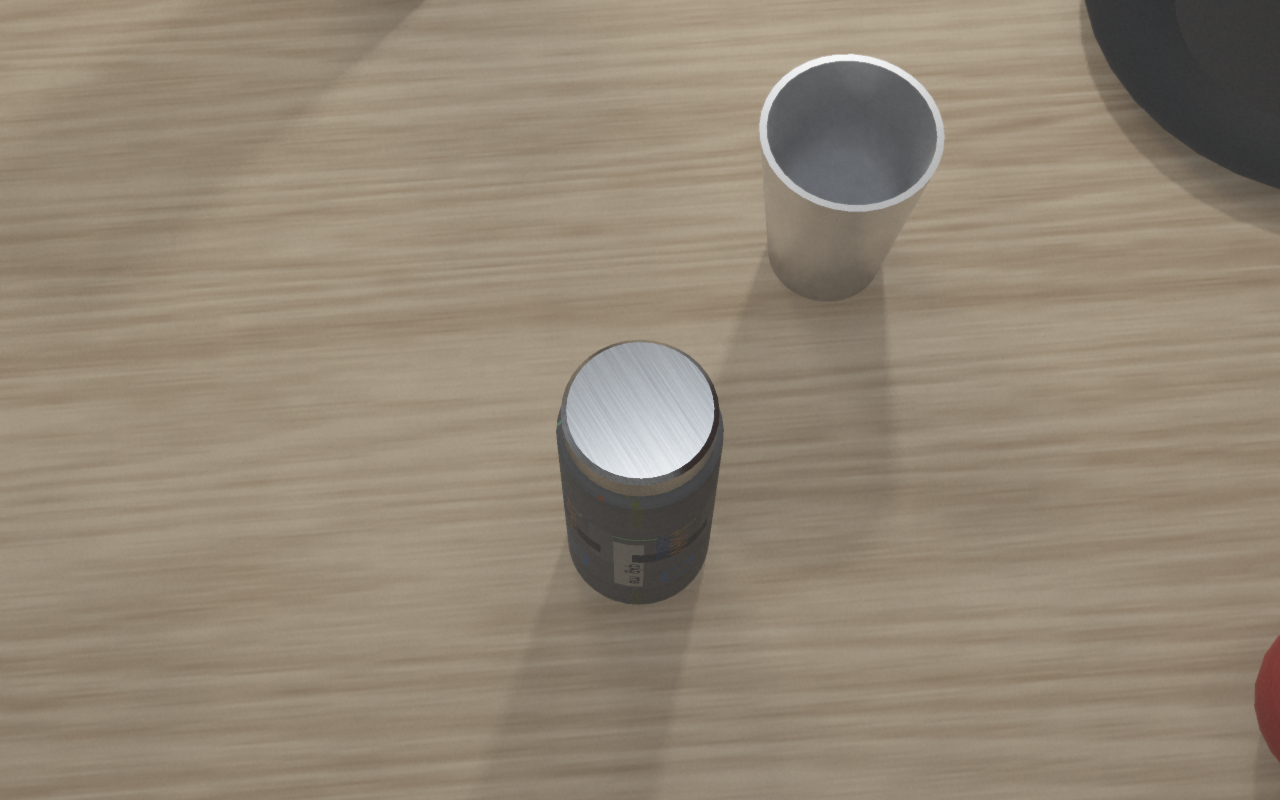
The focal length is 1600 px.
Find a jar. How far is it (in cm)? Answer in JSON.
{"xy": [639, 469], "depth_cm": 56.3}
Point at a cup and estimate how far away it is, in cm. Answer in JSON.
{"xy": [847, 159], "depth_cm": 74.1}
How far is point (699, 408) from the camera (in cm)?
57.2
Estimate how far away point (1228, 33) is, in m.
0.812
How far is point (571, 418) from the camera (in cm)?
57.0
